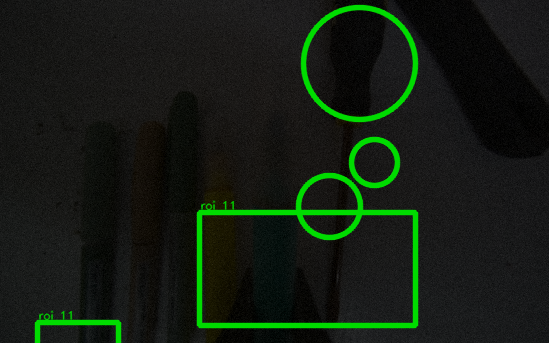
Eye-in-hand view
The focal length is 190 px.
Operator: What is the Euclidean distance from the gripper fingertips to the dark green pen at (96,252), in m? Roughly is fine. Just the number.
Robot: 0.09
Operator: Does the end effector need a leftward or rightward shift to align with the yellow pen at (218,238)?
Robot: left
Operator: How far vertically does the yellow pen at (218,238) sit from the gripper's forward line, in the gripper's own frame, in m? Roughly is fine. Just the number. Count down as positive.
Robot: -0.02
